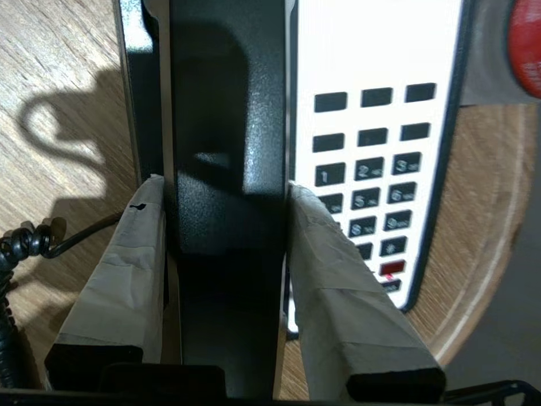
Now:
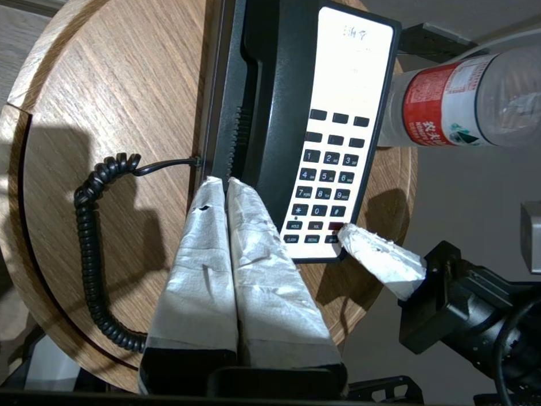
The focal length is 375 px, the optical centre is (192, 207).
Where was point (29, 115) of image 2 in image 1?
out of view
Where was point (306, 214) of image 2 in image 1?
hidden
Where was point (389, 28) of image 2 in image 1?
out of view
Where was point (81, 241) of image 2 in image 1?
out of view
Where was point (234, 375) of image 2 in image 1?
on the gripper
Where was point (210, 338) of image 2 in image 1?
on the gripper
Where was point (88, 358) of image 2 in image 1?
out of view
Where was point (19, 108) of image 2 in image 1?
out of view
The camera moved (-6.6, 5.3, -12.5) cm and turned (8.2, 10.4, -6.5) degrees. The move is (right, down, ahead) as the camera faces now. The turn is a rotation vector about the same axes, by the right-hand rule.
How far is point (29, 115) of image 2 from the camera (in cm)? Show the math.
Match in image 1: out of view, so can't triangulate
Estimated depth ~ 26.8 cm
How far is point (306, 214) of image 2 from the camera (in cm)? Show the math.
Match in image 1: hidden, so can't triangulate
Estimated depth ~ 31.5 cm
